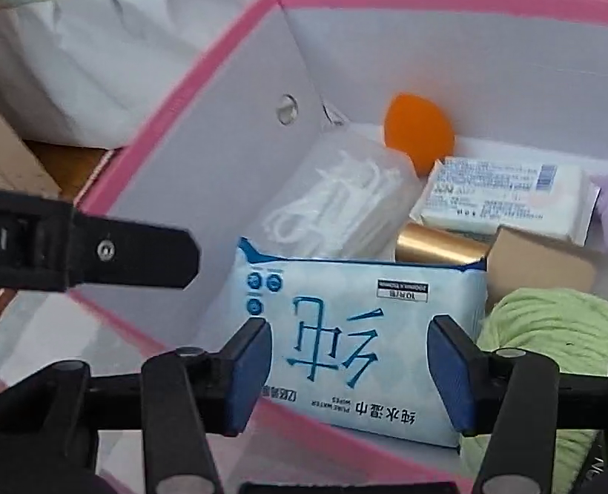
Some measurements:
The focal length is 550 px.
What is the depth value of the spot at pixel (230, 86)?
around 28.6 cm

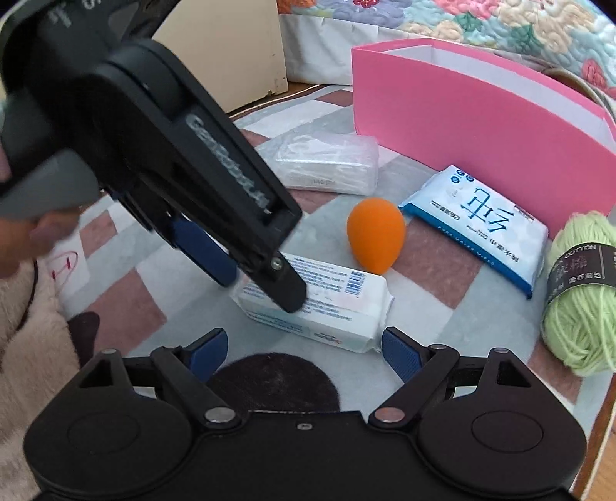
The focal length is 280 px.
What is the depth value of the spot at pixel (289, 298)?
around 14.0 cm

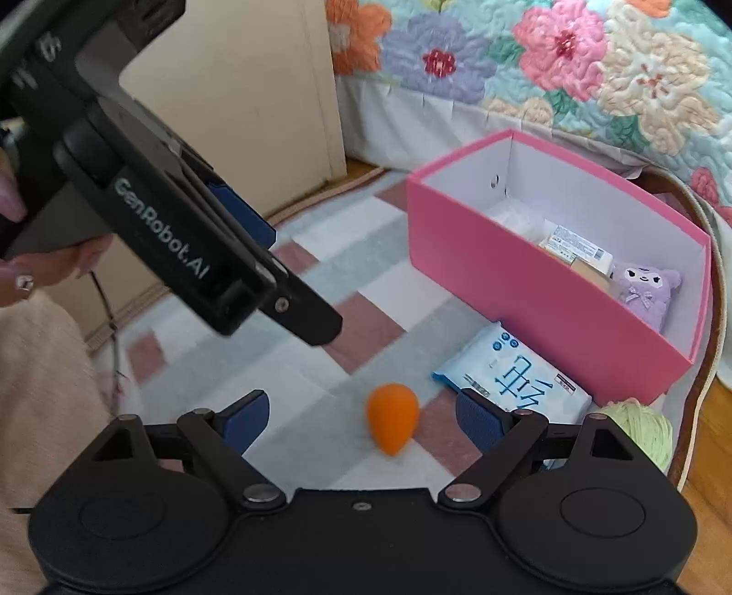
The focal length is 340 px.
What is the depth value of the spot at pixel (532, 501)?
around 4.9 cm

